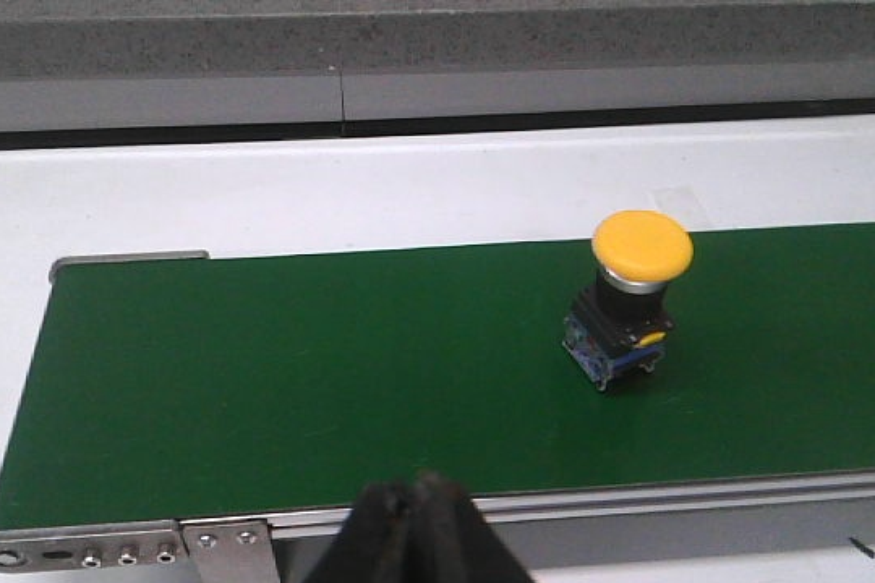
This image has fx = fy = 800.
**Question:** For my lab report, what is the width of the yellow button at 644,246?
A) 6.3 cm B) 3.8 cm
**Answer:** B)

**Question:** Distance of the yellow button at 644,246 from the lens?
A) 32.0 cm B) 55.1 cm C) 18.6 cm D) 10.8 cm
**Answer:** A)

